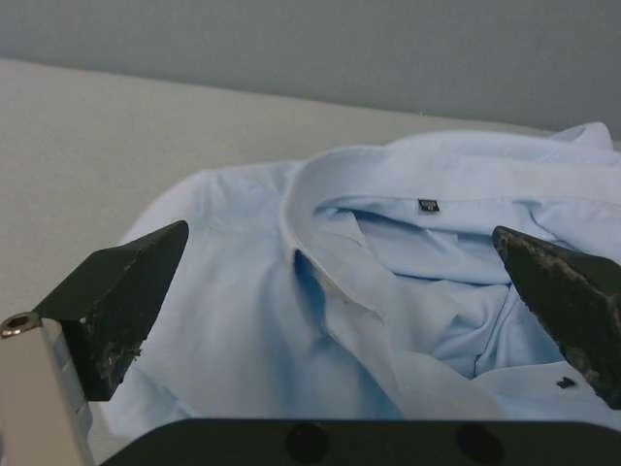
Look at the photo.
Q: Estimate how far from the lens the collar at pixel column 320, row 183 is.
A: I'd say 258mm.
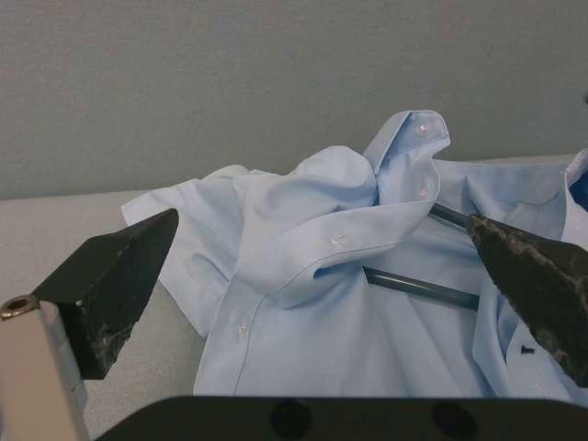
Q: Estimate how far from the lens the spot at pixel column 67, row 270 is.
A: I'd say 82mm.
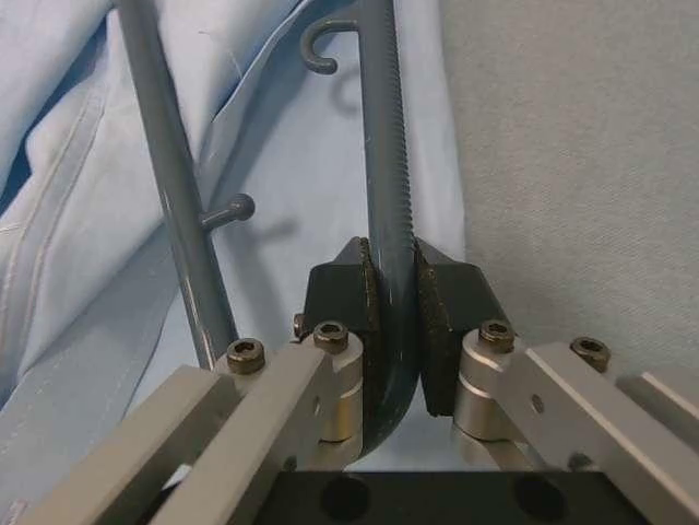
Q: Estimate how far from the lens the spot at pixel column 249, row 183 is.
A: I'd say 181mm.
